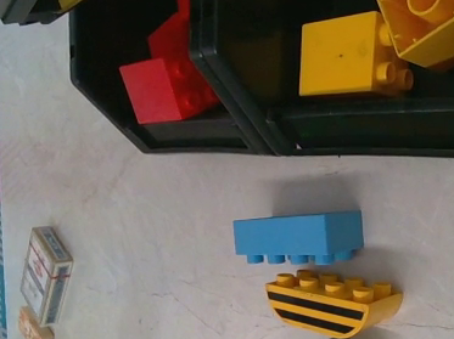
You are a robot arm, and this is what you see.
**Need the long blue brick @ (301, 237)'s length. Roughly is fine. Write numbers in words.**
seven centimetres

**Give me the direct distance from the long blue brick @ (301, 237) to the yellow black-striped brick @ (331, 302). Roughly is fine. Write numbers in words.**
three centimetres

